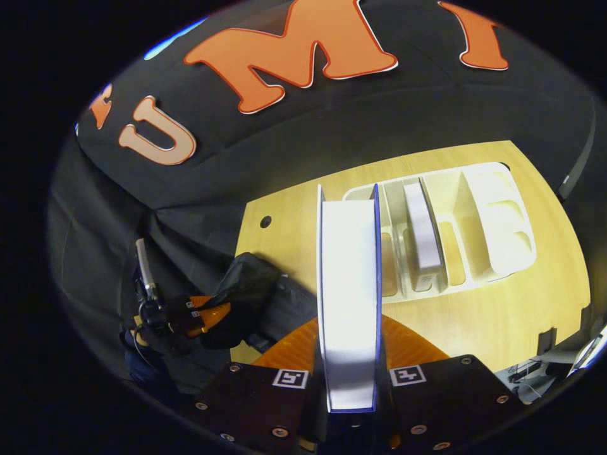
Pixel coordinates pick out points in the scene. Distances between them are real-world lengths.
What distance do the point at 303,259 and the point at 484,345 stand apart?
555 mm

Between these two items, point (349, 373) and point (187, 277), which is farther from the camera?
point (187, 277)

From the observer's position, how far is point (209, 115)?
39.4 cm

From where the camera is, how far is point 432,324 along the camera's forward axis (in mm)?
328

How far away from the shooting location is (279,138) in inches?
19.81

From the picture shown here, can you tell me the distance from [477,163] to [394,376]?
2.251ft

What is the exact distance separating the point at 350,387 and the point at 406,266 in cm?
39.2

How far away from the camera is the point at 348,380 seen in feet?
0.299

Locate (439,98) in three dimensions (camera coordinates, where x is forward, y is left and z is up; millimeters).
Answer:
(306, -293, 355)

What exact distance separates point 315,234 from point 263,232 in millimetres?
231

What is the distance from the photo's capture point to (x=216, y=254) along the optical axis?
102.5 cm

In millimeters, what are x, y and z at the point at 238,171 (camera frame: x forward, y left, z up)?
(648, 226, 212)

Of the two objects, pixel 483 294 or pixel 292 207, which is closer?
pixel 483 294

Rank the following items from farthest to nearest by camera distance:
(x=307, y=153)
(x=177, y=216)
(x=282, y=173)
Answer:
1. (x=177, y=216)
2. (x=282, y=173)
3. (x=307, y=153)

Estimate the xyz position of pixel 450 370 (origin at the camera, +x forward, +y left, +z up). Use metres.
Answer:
(0.047, -0.057, -0.069)

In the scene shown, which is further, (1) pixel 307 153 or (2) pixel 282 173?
(2) pixel 282 173

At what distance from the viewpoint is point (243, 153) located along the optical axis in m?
0.561

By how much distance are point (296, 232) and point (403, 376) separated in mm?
619

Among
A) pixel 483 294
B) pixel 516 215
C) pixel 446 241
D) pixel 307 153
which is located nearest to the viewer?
pixel 516 215

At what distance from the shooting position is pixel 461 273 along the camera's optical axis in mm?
345

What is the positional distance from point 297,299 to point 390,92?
23.88 inches

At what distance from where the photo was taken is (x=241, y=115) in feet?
1.338

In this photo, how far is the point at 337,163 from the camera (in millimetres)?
627
